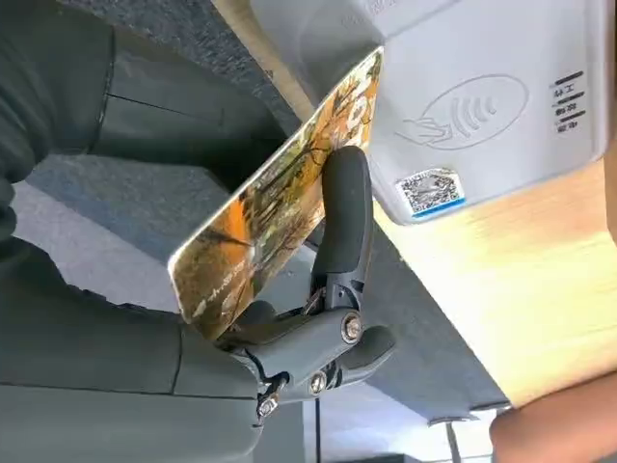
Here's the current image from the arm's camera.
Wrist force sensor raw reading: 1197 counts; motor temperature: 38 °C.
Input: Between the surface at (453, 190) and the surface at (474, 310), which is at greater depth?
Output: The surface at (474, 310).
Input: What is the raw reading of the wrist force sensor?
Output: The wrist force sensor's raw reading is 1197 counts.
Input: What is the depth value of the surface at (175, 173)?
Output: 1189 mm.
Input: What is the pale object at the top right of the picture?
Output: It is a contactless card reader.
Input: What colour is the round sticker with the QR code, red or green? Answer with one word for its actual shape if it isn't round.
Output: Rectangular
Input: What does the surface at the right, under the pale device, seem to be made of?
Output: It seems to be made of light-coloured wood.
Input: Where along the depth axis is the sensor at (491, 106), counting from the camera?
Output: 131 mm.
